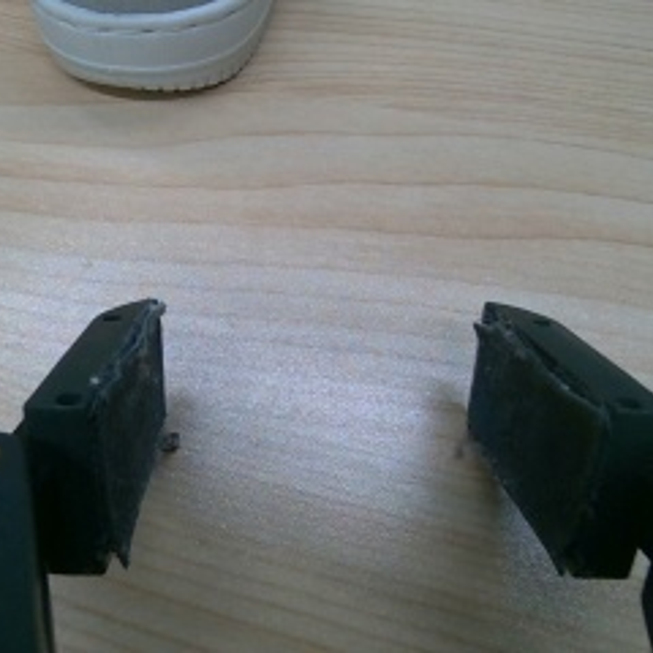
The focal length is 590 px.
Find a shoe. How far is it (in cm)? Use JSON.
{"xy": [129, 44], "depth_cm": 13.4}
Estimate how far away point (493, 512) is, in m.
0.10
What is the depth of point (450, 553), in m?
0.10
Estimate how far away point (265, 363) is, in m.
0.11
